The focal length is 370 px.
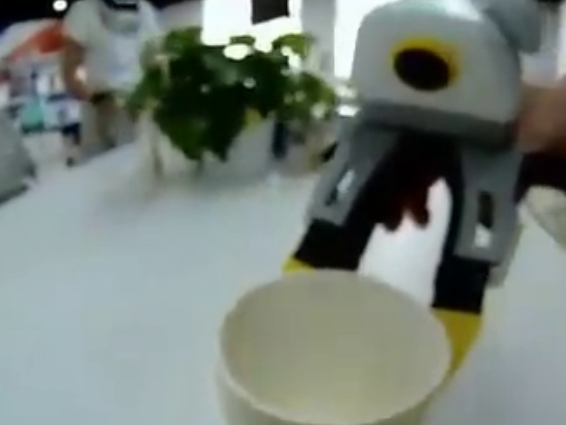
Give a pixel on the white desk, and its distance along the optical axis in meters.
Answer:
(18, 418), 0.201 meters

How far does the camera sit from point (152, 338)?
0.954 ft

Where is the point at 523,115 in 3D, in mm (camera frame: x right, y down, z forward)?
(125, -59, 165)

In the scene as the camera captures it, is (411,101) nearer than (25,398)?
Yes

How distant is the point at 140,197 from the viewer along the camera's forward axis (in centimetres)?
65.8

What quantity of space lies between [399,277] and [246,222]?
0.763 ft

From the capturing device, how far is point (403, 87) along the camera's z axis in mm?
147

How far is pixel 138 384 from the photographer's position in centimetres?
24.2

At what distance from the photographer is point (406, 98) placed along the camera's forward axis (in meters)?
0.150

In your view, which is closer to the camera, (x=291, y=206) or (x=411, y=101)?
(x=411, y=101)

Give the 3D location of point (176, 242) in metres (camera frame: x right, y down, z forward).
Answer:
(-0.136, 0.035, 0.463)

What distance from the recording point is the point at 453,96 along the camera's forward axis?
139 mm

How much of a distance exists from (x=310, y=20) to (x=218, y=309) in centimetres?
539.1

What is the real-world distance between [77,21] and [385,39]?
147.9 centimetres

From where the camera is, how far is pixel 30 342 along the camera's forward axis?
0.287 metres

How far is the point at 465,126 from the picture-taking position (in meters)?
0.151

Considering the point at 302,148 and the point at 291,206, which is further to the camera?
the point at 302,148

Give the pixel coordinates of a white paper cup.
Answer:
(333, 384)

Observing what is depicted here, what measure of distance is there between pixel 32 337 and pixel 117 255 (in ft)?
0.545
